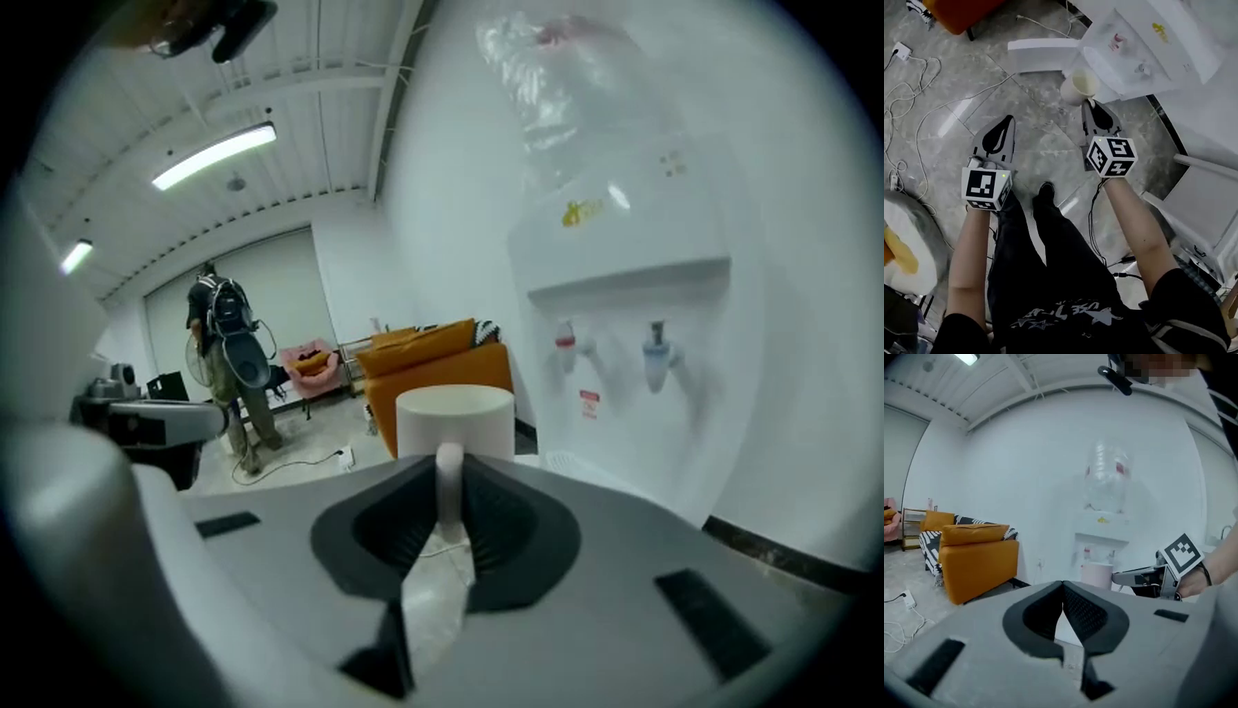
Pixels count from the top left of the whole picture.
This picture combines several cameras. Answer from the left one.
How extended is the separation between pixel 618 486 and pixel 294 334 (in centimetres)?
341.6

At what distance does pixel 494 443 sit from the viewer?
0.113 m

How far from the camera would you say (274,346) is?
2474mm

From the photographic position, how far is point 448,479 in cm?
9.9

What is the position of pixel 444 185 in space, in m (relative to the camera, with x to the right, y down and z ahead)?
(-0.032, -1.005, 1.068)

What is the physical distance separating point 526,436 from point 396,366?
779 millimetres

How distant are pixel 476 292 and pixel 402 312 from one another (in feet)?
6.265

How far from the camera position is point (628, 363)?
0.668 feet

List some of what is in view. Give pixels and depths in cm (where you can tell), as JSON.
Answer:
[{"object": "dispenser", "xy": [622, 279], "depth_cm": 16.3}, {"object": "cup", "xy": [455, 414]}, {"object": "person", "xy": [222, 369]}]

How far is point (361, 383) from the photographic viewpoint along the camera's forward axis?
254.9 cm

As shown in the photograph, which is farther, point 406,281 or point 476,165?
point 406,281

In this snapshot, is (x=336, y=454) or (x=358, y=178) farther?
(x=358, y=178)

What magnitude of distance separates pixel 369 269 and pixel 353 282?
0.288m

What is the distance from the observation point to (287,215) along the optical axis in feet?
7.310

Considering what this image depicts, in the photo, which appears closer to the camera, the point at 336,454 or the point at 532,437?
the point at 532,437

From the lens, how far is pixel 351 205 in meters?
2.544

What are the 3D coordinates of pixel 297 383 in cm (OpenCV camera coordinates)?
(-171.1, 35.9, 203.8)

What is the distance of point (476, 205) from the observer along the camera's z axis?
88.1 centimetres
